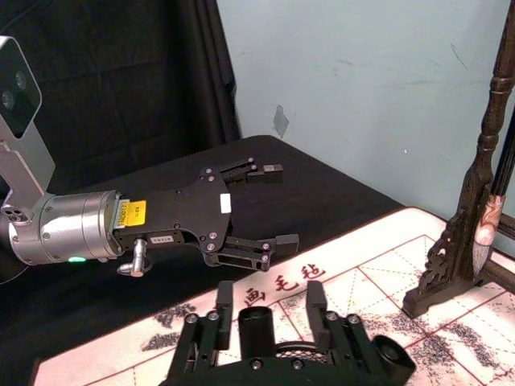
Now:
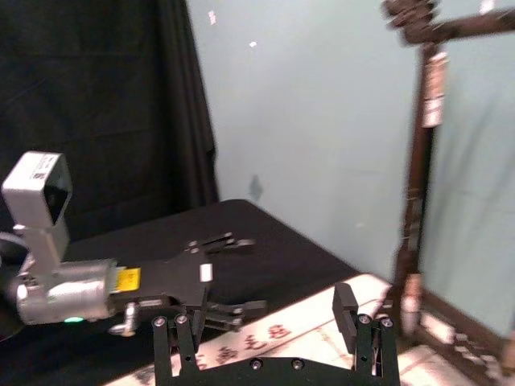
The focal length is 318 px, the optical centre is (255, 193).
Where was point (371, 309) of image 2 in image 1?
[420, 247]
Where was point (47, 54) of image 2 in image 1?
out of view
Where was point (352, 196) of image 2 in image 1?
[398, 116]
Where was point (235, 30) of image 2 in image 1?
out of view
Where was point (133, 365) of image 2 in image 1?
[155, 307]
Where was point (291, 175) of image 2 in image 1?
[321, 100]
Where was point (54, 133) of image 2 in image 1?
[56, 68]
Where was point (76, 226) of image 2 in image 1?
[93, 170]
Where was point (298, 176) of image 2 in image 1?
[330, 100]
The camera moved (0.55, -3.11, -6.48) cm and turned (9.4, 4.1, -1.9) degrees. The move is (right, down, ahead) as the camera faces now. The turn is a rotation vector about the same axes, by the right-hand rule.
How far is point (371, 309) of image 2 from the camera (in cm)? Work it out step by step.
Match in image 1: (420, 247)
Lens distortion: small
Without the rotation = (420, 247) rotated by (-9.4, -4.1, 1.9) degrees = (396, 305)
Shift in x = 396 − 371 = 25 px
Pixels from centre = 396 − 255 = 141 px
Depth = (focal length × move right − pixels from centre × move ahead) / shift = (318 × 0.55 − 141 × (-6.48)) / 25 = (174.9 − (-913.68)) / 25 = 1088.58 / 25 = 43.5 cm
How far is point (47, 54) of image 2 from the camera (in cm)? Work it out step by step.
Match in image 1: out of view, so can't triangulate
Depth by eye ≈ 73.1 cm
